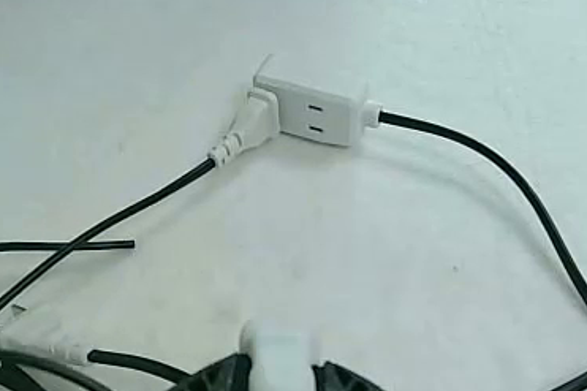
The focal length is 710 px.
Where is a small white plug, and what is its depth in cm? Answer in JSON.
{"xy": [257, 122], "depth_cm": 29.0}
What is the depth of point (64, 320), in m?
0.268
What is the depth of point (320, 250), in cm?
28.2
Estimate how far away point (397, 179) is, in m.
0.302
